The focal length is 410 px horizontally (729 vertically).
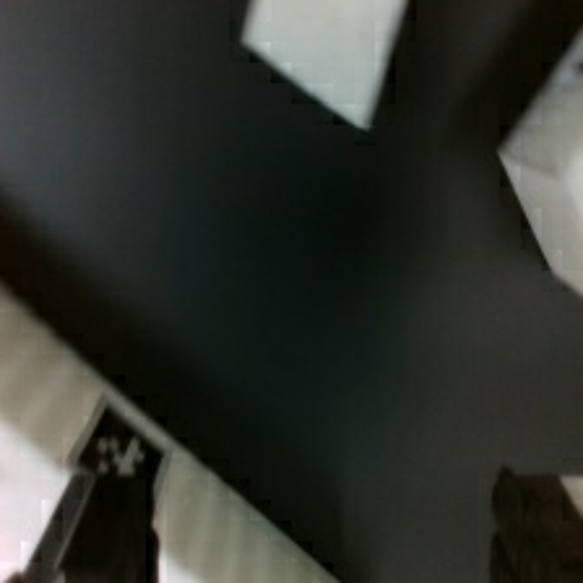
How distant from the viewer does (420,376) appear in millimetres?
140

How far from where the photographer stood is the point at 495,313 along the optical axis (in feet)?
0.446

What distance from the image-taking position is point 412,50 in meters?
0.122

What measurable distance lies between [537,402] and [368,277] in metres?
0.065

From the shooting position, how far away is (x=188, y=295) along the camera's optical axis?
0.437 feet

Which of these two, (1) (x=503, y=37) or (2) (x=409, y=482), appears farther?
(2) (x=409, y=482)

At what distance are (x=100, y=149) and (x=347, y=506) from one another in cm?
10.5

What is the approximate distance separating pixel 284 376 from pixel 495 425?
0.243 feet

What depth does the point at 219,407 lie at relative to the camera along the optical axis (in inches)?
5.49

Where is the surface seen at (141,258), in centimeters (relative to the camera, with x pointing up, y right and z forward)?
(0.5, -4.9, 13.1)

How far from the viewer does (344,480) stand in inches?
5.73

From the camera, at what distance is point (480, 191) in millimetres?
130

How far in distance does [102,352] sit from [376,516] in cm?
9.9

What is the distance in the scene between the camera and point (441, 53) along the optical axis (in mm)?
122

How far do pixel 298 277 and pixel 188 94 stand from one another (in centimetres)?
4.6

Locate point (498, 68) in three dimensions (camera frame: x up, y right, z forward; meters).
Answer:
(0.037, 0.061, 0.124)

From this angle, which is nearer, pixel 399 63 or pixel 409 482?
pixel 399 63

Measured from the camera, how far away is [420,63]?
123mm

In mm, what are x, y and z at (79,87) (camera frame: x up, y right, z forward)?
(33, -63, 121)

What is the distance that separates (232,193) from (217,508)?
2.31 inches

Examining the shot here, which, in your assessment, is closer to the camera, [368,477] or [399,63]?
[399,63]
